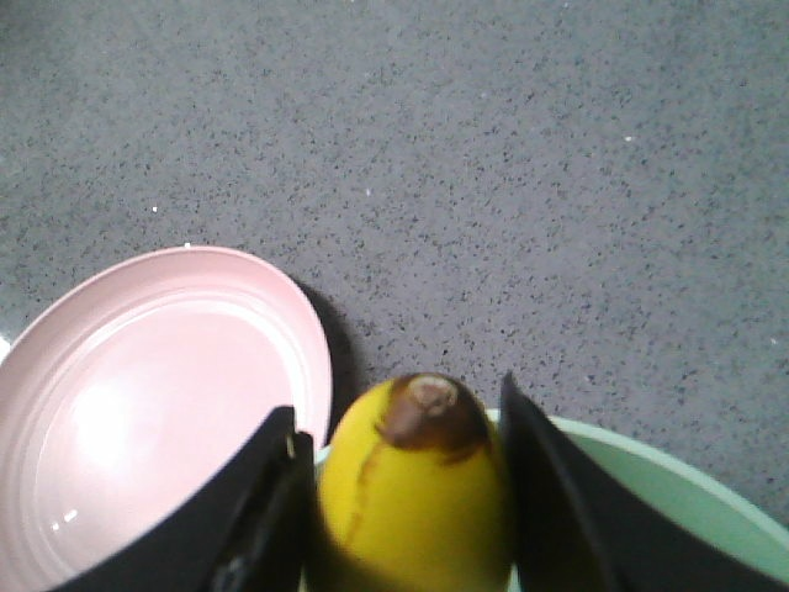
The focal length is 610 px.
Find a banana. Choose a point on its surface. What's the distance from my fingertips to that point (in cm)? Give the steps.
Where the fingertips would meet: at (406, 448), depth ≈ 11.7 cm
Banana: at (414, 508), depth ≈ 8.6 cm
Forward = object depth − fingertip depth = 8.6 − 11.7 = -3.1 cm
Right of the fingertips ≈ 0.0 cm
Down from the fingertips ≈ 0.0 cm
Distance = √(forward² + right² + down²) = √((-3.1)² + 0.0² + 0.0²) = 3.1 cm
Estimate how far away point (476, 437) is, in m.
0.094
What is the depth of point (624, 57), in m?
0.376
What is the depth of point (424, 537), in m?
0.085
